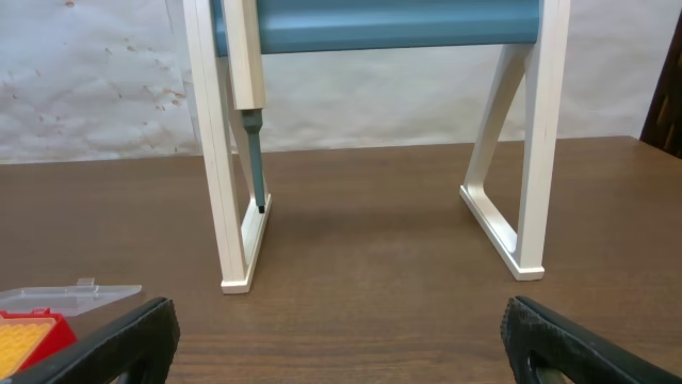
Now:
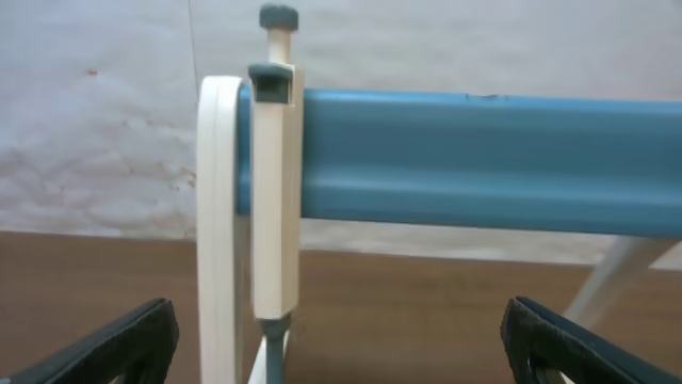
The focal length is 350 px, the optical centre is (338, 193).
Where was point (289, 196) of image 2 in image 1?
[251, 29]
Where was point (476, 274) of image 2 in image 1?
[426, 154]
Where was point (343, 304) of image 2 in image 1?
[316, 181]
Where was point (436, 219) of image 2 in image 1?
[356, 44]
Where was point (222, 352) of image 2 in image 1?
[219, 158]
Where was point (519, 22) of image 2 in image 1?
out of view
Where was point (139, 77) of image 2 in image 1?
[113, 4]
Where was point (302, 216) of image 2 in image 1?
[261, 51]
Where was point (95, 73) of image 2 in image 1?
[72, 3]
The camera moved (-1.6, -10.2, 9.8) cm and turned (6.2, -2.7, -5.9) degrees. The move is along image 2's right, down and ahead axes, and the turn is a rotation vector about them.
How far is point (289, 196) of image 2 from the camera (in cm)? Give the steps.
In image 1: (251, 29)
Lens distortion: small
Without the rotation = (251, 29) rotated by (-6.2, 2.7, 5.9) degrees = (286, 68)
Parallax in y = 68 - 196 = -128 px
Pixels from centre = 68 - 193 = -125 px
Depth = (focal length * move down - pixels from centre * move ahead) / parallax = (350 * (-10.2) - (-125) * 9.8) / (-128) = (-3570 - (-1225)) / (-128) = -2345 / (-128) = 18.3 cm
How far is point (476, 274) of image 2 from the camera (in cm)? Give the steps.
In image 1: (426, 154)
Lens distortion: small
Without the rotation = (426, 154) rotated by (-6.2, 2.7, 5.9) degrees = (445, 202)
Parallax in y = 202 - 274 = -72 px
Pixels from centre = 202 - 193 = 9 px
Depth = (focal length * move down - pixels from centre * move ahead) / parallax = (350 * (-10.2) - 9 * 9.8) / (-72) = (-3570 - 88.2) / (-72) = -3658.2 / (-72) = 50.8 cm
